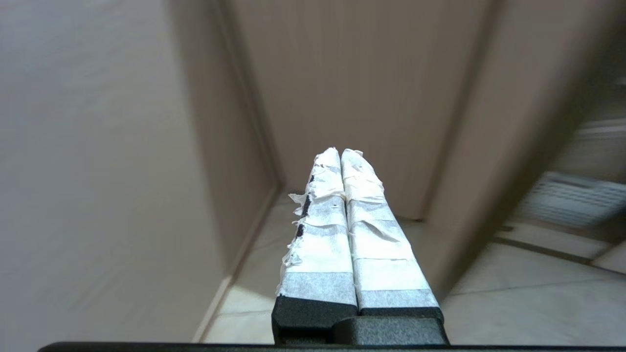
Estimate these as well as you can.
If I drew a straight line from the surface at x=213, y=105 to the surface at x=265, y=313, how long would it be? Use a full sentence.
Measured in 3D, the distance from the surface at x=213, y=105 to the surface at x=265, y=313 is 55.1 centimetres.
What's the depth to the surface at x=72, y=196? Use a full sentence.
From the viewpoint of this photo, the surface at x=72, y=196 is 41.9 centimetres away.
Which is closer to where the photo was taken from, the surface at x=371, y=99 or the surface at x=265, y=313? Use a full sentence.
In the comparison between the surface at x=371, y=99 and the surface at x=265, y=313, the closer to the camera is the surface at x=371, y=99.
how far between the surface at x=72, y=196 and the surface at x=151, y=304
Use a full sentence.
The direct distance between the surface at x=72, y=196 and the surface at x=151, y=304 works out to 29.3 centimetres.
